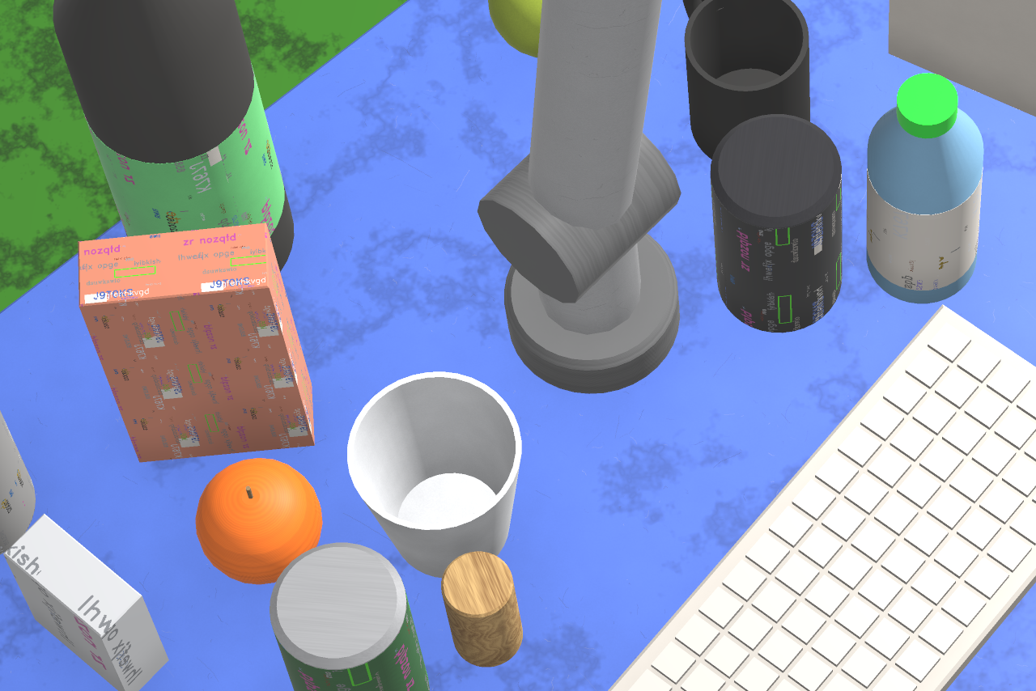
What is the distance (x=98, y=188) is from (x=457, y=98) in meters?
1.110

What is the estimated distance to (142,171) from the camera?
1888 millimetres

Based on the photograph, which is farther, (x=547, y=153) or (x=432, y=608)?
(x=432, y=608)

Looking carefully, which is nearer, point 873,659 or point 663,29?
point 873,659

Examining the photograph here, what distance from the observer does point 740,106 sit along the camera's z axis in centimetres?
196.8

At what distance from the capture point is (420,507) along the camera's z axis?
1946 millimetres

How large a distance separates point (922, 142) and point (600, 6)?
0.984 ft

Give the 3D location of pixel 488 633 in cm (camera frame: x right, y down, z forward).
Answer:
(-1.5, 14.3, 186.7)

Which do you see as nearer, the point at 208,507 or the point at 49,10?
the point at 208,507

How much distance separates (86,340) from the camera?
79.19 inches

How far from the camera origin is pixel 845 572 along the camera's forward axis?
1897 millimetres

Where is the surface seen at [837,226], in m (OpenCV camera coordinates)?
(0.163, -0.060, 1.915)

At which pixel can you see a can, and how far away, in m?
(777,222), 1.875 m

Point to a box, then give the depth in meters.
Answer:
(197,341), 1.860 meters

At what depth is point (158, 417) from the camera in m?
1.930

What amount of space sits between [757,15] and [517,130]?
148 mm

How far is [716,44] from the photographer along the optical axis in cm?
202.1

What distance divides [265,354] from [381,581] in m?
0.146

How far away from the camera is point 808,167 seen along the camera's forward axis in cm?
188.6
